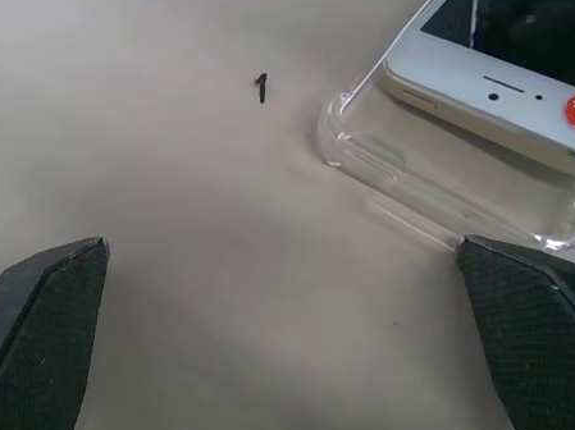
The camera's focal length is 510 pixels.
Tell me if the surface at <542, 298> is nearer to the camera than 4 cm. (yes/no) no
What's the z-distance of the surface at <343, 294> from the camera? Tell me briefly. Close to 10.2 cm.
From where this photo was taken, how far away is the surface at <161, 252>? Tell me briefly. Around 10.6 cm.
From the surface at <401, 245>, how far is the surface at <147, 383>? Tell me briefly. My estimate is 5.9 cm.
